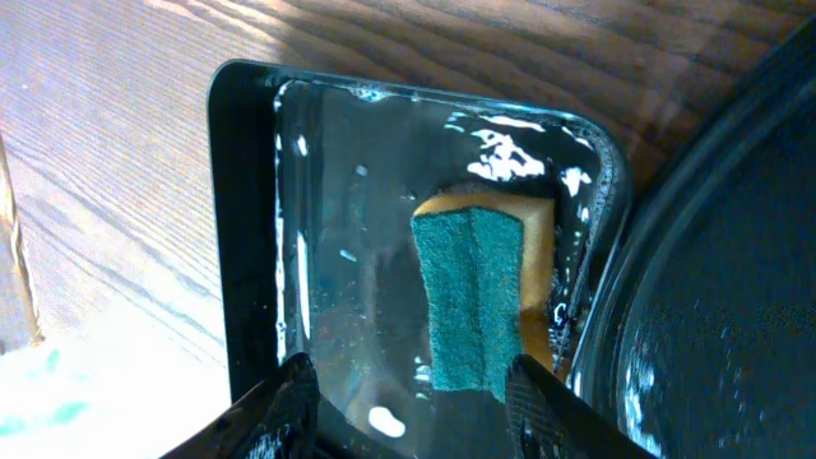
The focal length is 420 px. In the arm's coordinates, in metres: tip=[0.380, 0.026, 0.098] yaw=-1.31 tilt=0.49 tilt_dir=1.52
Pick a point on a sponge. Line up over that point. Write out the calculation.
Sponge: pixel (482, 231)
Where the gripper would land: (497, 266)
Error right in the picture ≈ -0.008 m
Error up in the picture ≈ 0.012 m
Picture right, in the arm's axes = (cos(yaw), sin(yaw)) = (cos(-1.31), sin(-1.31)) = (0.258, -0.966)
Picture up, in the arm's axes = (-sin(yaw), cos(yaw)) = (0.966, 0.258)
Move = error right * picture right + error up * picture up = -0.008 * (0.258, -0.966) + 0.012 * (0.966, 0.258) = (0.010, 0.011) m
Target = tip + move = (0.380, 0.026) + (0.010, 0.011) = (0.390, 0.037) m
Length of the move = sqrt(0.010^2 + 0.011^2) = 0.015 m
Lined up before the move (within 0.02 m)? 0.015 < 0.02, so yes
